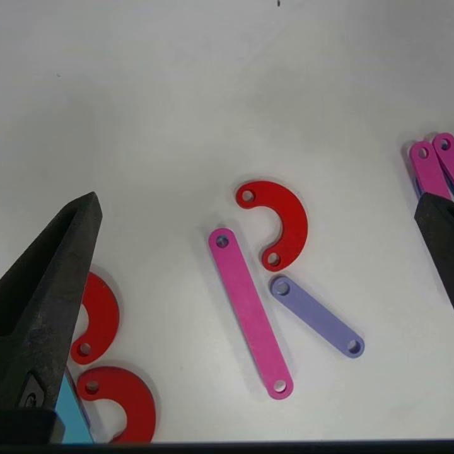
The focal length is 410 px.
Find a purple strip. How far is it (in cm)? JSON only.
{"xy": [317, 316], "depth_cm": 30.5}
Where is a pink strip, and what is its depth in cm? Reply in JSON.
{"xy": [249, 311], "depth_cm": 29.3}
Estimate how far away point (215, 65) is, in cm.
31.0
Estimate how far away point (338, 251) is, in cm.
31.5
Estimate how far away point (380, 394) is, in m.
0.314
